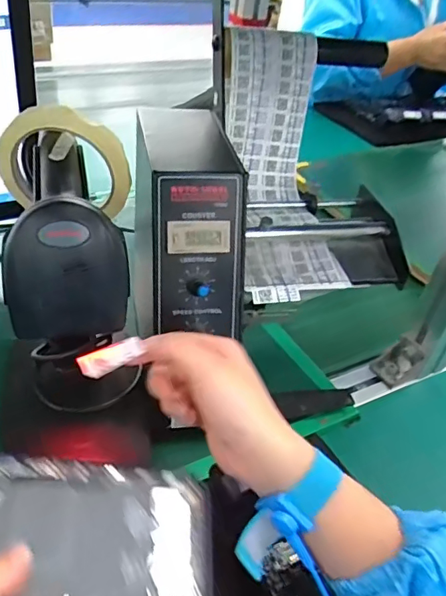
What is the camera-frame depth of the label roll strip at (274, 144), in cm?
46.5
